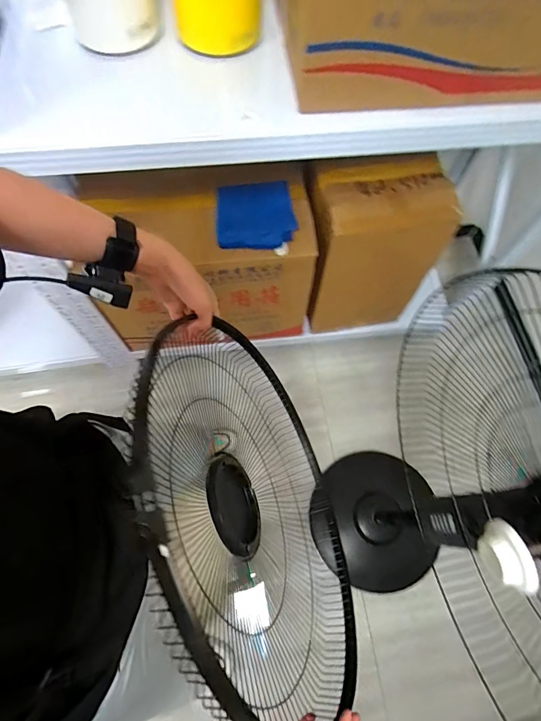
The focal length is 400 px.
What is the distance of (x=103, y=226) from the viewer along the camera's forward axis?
420 millimetres

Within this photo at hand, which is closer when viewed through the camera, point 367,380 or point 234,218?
point 234,218

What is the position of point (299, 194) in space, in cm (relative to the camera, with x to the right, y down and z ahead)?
(7.5, -42.4, 101.6)

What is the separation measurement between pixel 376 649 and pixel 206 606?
1.136m

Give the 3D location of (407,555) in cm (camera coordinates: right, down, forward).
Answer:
(42.0, 59.9, 121.9)

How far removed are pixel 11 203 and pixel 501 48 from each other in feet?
2.290

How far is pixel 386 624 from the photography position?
124.3 centimetres

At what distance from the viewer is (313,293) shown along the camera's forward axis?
1.134m

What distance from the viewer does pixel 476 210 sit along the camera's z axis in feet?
4.679

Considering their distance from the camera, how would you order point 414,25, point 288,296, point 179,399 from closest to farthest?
point 179,399, point 414,25, point 288,296

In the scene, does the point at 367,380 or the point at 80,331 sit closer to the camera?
the point at 80,331

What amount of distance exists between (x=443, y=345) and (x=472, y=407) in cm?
8.3

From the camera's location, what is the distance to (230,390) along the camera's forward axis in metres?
0.651

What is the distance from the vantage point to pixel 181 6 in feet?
2.397

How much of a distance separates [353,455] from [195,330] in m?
1.021

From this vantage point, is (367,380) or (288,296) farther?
(367,380)

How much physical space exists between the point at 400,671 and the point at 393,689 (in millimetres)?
49

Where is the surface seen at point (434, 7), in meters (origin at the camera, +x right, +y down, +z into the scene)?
(0.216, -0.465, 0.524)

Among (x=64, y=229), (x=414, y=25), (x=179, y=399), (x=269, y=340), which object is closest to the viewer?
(x=64, y=229)

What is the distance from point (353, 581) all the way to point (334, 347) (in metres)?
0.797

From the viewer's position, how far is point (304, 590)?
602 mm

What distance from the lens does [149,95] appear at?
79.9 cm

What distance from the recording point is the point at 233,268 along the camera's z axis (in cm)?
97.7
